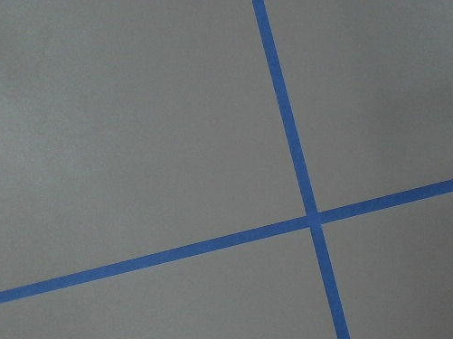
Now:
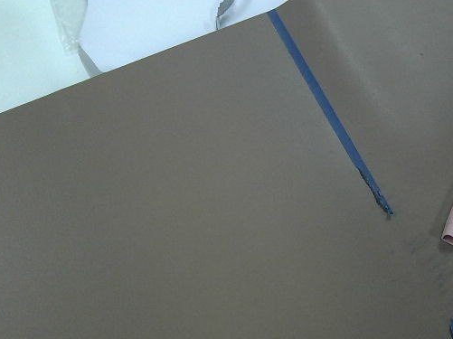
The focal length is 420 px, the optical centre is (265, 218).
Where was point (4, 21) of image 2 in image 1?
out of view
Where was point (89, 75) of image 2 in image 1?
out of view
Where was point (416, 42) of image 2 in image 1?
out of view
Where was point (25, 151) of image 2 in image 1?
out of view
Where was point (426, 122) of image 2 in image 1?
out of view
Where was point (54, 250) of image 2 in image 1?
out of view
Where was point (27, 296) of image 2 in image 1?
out of view
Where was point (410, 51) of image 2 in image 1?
out of view
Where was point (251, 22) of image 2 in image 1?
out of view
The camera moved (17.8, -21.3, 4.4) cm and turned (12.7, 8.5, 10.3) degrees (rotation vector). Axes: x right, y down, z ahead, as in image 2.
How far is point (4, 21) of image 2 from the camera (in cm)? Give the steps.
Same point in image 1: out of view, so can't triangulate
Depth ≈ 55.0 cm
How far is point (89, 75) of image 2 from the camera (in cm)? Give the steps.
Same point in image 1: out of view, so can't triangulate
Depth ≈ 53.4 cm
